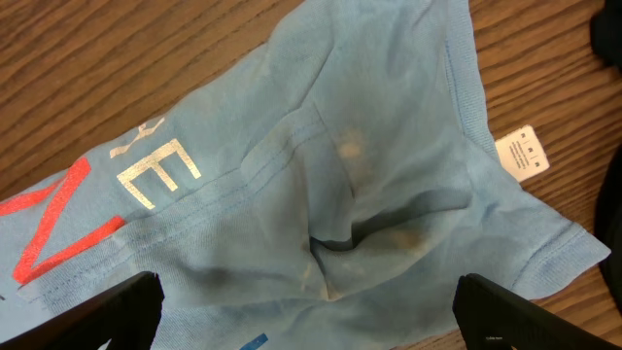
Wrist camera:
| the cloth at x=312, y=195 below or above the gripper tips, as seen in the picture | Above. |
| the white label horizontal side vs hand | Right. |
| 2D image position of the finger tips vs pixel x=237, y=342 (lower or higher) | Higher. |
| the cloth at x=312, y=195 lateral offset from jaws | Right: 0.2 cm. |
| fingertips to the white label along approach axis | 8.9 cm. |
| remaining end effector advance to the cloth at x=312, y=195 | 6.6 cm. |
